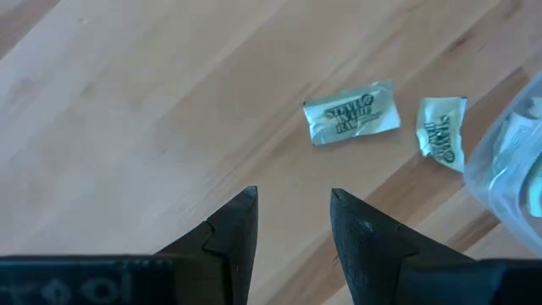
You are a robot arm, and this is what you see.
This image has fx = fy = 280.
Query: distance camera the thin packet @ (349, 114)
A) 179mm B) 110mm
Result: A)
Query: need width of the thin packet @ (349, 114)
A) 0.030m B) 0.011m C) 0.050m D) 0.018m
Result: A)
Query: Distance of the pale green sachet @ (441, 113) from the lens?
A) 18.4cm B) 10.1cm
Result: A)
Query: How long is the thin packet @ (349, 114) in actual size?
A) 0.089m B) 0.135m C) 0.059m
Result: C)
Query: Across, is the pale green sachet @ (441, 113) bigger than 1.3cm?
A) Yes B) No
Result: A)
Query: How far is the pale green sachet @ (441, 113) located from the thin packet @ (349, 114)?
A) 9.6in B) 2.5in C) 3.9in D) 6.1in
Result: B)
